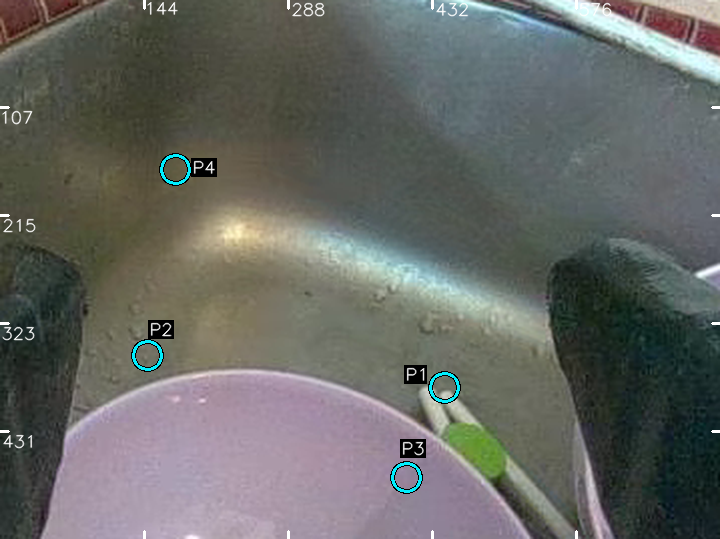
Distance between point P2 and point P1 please 13.0 centimetres
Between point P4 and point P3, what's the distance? 16.6 centimetres
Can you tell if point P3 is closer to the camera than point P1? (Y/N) Y
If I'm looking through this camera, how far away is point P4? 33.8 centimetres
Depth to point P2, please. 33.2 centimetres
